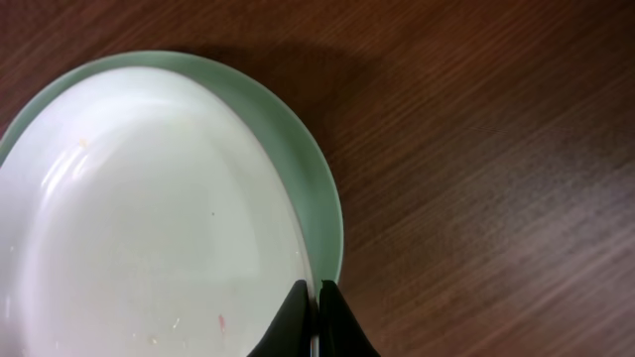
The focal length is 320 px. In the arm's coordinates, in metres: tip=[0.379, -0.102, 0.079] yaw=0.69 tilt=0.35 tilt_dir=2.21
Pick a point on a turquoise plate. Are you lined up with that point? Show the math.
Turquoise plate: pixel (316, 199)
Spot straight below the gripper: (312, 229)
Gap right in the image ≈ 0.002 m
Gap up in the image ≈ 0.015 m
Image right, in the arm's axes = (cos(yaw), sin(yaw)) = (cos(0.69), sin(0.69)) = (0.771, 0.637)
Image up, in the arm's axes = (-sin(yaw), cos(yaw)) = (-0.637, 0.771)
Move = gap right * image right + gap up * image up = 0.002 * (0.771, 0.637) + 0.015 * (-0.637, 0.771) = (-0.008, 0.013) m
New position = tip + move = (0.379, -0.102) + (-0.008, 0.013) = (0.371, -0.089) m
Distance to move = sqrt((-0.008)^2 + 0.013^2) = 0.015 m
Lined up (within 0.02 m)? 0.015 < 0.02, so yes
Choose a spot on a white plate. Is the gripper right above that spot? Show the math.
White plate: pixel (150, 218)
Spot straight below the gripper: (312, 229)
Gap right in the image ≈ -0.067 m
Gap up in the image ≈ 0.014 m
Image right, in the arm's axes = (cos(yaw), sin(yaw)) = (cos(0.69), sin(0.69)) = (0.771, 0.637)
Image up, in the arm's axes = (-sin(yaw), cos(yaw)) = (-0.637, 0.771)
Move = gap right * image right + gap up * image up = -0.067 * (0.771, 0.637) + 0.014 * (-0.637, 0.771) = (-0.061, -0.032) m
New position = tip + move = (0.379, -0.102) + (-0.061, -0.032) = (0.318, -0.134) m
Distance to move = sqrt((-0.061)^2 + (-0.032)^2) = 0.069 m
Lined up (within 0.02 m)? 0.069 >= 0.02, so no
